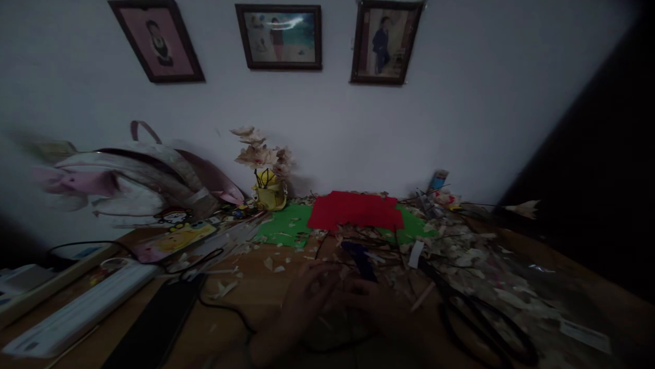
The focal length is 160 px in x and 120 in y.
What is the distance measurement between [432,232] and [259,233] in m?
0.509

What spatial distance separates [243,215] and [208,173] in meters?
0.279

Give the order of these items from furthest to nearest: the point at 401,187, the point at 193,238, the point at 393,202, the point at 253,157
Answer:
the point at 401,187
the point at 393,202
the point at 193,238
the point at 253,157

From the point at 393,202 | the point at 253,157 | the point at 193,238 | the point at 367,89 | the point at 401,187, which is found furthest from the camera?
the point at 401,187

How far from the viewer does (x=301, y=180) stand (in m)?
0.670

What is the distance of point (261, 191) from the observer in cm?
56.5

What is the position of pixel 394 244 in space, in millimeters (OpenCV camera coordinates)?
(180, 217, 446)

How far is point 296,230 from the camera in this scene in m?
0.499

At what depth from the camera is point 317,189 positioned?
691 millimetres

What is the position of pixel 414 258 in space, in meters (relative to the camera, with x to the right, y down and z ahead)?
(0.203, 0.232, 0.387)

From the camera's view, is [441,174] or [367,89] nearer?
[367,89]

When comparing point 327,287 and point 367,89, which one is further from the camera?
point 367,89

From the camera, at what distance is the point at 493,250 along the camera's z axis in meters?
0.424

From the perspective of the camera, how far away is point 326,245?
17.47 inches

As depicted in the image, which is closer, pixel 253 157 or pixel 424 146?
pixel 253 157

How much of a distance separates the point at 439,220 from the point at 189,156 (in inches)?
37.11

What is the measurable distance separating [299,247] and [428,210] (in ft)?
1.526

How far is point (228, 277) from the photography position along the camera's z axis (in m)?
0.354

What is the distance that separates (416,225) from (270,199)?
1.626 feet

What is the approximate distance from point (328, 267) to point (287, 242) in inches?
8.56

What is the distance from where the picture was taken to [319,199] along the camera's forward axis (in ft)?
1.992

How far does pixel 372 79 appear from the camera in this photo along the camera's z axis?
46.1 centimetres

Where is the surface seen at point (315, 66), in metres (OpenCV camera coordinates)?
(-0.033, -0.432, 0.441)
